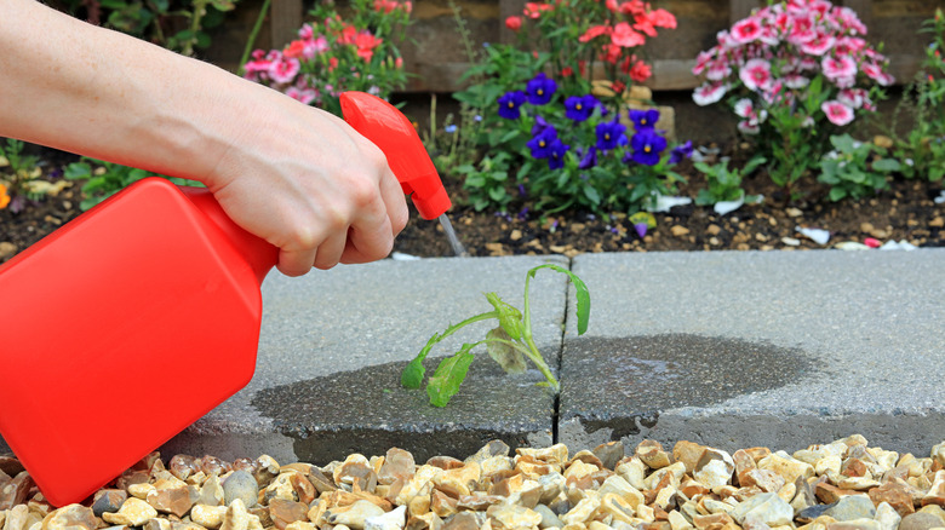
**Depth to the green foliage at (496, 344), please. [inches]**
It's 33.6 inches away.

